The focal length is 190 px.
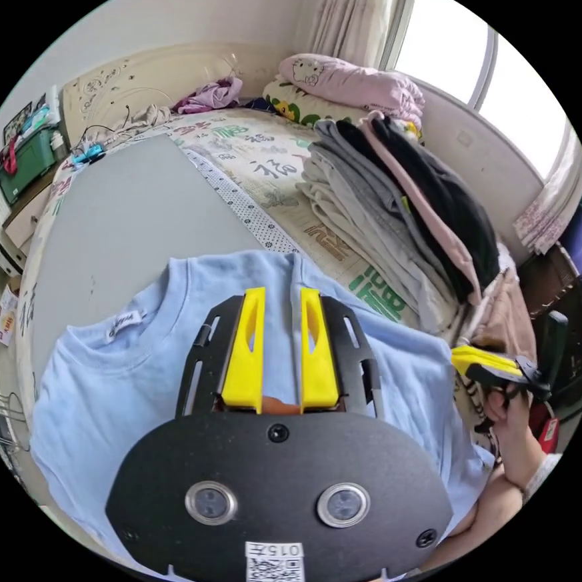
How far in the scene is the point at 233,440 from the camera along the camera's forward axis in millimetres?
43

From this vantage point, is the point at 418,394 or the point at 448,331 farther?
the point at 448,331

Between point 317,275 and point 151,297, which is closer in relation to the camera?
point 151,297

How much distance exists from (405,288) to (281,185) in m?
0.293

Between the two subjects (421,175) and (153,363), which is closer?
(153,363)

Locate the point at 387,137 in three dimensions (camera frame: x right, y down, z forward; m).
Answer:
(0.147, -0.227, 0.200)

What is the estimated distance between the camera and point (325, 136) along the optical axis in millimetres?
244

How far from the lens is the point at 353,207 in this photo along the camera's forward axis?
25.8 centimetres

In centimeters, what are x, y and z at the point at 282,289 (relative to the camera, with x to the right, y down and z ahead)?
(-1.0, -0.2, 20.6)

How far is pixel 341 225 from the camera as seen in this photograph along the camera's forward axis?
280 millimetres

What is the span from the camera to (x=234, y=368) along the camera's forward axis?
0.233ft

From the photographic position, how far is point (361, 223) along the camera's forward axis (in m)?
0.259

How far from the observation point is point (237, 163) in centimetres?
38.0

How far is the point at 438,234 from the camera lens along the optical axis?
0.648ft

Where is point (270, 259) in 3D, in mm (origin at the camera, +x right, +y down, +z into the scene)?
(-25, -38, 222)

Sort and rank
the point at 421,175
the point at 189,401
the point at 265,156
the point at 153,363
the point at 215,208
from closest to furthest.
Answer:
the point at 189,401
the point at 153,363
the point at 421,175
the point at 215,208
the point at 265,156

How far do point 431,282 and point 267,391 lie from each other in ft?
0.834

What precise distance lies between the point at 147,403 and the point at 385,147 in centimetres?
42.4

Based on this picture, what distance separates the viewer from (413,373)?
0.567 feet

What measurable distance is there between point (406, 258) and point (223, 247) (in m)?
0.254

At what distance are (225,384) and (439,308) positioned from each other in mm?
283

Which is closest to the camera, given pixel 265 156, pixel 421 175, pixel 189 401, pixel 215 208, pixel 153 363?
pixel 189 401

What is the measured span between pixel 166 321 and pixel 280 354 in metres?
0.118
